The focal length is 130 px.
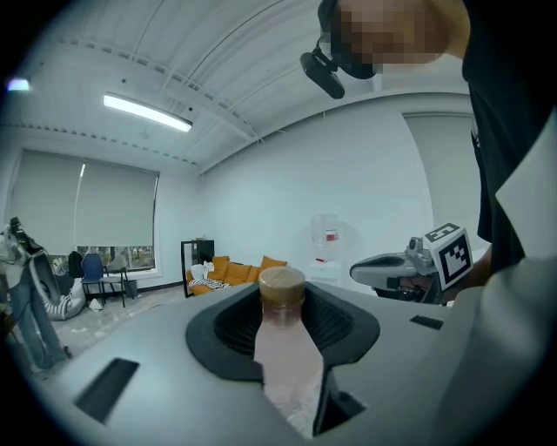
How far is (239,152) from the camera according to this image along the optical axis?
8.262ft

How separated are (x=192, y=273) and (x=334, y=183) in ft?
9.040

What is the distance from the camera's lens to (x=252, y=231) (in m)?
2.155

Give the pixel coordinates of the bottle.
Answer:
(285, 353)

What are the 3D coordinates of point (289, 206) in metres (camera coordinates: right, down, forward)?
(0.146, -0.176, 1.820)

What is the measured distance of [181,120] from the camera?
121.3cm

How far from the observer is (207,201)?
3.040 m

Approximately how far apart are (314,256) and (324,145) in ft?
4.728

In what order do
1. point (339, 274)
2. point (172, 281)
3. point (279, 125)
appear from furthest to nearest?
point (172, 281), point (279, 125), point (339, 274)

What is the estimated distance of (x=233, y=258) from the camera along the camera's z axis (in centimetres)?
237.6

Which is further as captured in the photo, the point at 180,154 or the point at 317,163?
the point at 180,154

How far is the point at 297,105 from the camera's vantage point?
1.575 meters

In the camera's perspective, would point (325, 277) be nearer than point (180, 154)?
Yes

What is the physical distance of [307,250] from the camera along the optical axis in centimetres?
163.7

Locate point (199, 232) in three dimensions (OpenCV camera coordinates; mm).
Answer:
(-2075, 332, 3150)

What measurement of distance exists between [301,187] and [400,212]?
1.224 meters

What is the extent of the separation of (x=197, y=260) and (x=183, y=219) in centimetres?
116.9

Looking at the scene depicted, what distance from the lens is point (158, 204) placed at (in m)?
2.381
